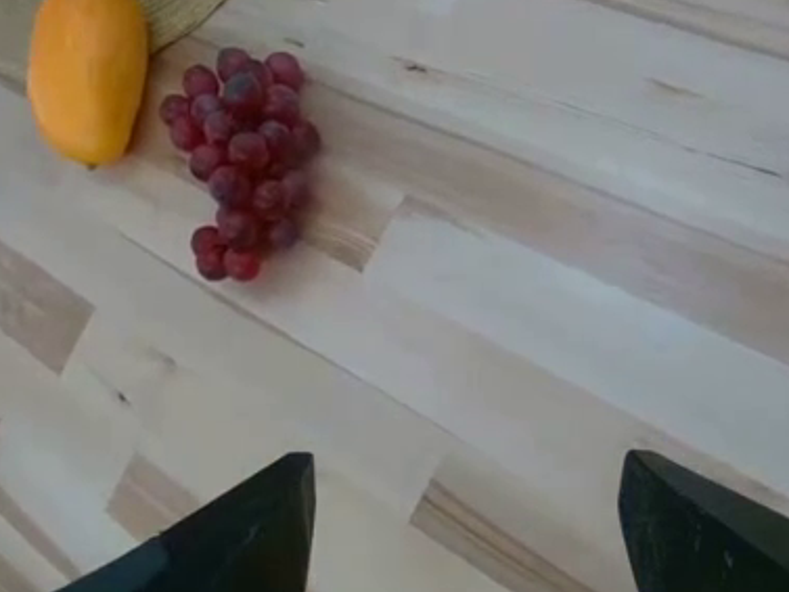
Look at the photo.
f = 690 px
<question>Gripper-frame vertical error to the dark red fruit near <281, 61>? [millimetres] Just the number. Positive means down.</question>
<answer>-81</answer>
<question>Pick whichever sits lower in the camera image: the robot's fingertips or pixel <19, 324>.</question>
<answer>the robot's fingertips</answer>
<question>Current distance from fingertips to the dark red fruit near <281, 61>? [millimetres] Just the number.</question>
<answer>311</answer>
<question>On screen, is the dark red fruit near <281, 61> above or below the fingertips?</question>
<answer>above</answer>
